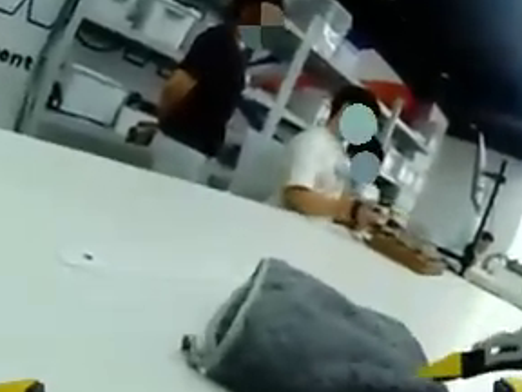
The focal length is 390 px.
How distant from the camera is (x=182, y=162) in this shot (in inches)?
64.61

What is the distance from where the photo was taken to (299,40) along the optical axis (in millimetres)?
2623

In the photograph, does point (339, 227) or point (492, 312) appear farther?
point (339, 227)

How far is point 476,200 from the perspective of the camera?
1.889 metres

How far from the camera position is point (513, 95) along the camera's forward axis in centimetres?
370.5

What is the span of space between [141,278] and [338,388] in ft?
0.723

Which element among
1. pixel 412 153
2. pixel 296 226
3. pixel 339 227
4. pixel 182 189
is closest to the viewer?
pixel 182 189

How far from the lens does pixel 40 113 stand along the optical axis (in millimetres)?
1720

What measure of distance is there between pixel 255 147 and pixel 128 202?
1.314 metres

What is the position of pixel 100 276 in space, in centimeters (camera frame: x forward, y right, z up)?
(32.9, -14.9, -7.3)

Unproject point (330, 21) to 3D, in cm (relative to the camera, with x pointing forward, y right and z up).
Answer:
(281.2, 54.9, 140.1)

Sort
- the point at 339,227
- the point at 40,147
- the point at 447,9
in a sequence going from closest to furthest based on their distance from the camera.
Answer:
1. the point at 40,147
2. the point at 339,227
3. the point at 447,9

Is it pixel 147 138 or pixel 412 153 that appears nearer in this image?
pixel 147 138

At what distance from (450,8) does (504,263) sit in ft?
8.026

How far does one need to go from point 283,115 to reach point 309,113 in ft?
2.753

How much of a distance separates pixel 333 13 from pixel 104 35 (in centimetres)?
172.5

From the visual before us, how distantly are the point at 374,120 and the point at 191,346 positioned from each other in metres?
1.653

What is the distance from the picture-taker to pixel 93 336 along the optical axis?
0.238m

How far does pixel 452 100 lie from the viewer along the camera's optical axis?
4.738 m

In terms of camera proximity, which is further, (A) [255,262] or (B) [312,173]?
(B) [312,173]

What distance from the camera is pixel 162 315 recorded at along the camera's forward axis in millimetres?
314

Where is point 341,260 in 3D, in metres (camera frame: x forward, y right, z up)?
(0.899, 0.193, -0.153)

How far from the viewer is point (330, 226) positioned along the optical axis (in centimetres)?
154.3
